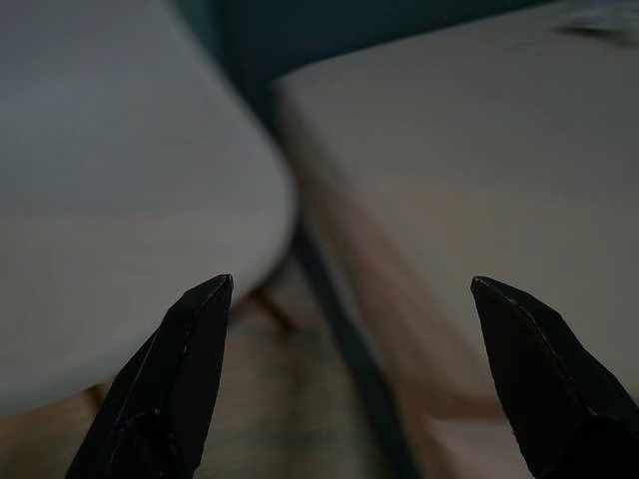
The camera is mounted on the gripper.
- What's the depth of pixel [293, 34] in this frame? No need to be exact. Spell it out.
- eighty-four centimetres
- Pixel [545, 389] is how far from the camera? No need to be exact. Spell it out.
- eight centimetres
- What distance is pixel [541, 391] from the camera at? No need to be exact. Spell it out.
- eight centimetres
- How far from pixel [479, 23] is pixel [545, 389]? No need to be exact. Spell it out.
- one hundred two centimetres
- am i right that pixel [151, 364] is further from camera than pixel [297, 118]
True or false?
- false
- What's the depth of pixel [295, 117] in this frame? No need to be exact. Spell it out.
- eighty-one centimetres
